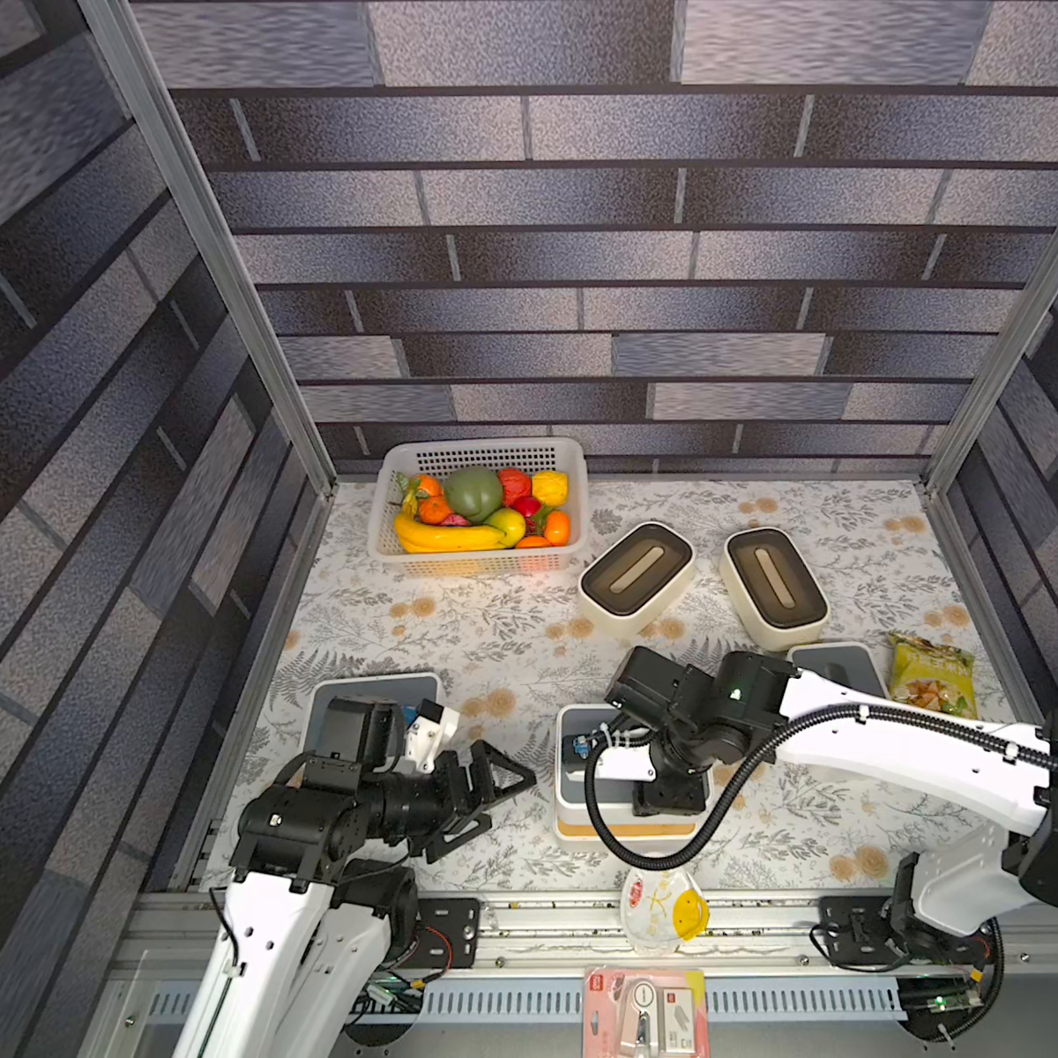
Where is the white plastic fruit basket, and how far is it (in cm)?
(443, 505), 109.7 cm
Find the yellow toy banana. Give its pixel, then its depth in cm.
(415, 538), 102.0 cm
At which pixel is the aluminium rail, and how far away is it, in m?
(746, 920), 0.781 m
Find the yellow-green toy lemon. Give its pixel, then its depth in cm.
(509, 519), 106.1 cm
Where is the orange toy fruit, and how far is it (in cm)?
(557, 526), 108.5 cm
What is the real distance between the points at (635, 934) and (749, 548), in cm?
59.5
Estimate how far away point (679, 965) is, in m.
0.741
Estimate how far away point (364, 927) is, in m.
0.622
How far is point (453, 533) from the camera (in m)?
1.001
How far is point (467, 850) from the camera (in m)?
0.818
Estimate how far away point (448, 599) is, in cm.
106.4
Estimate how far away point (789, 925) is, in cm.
78.3
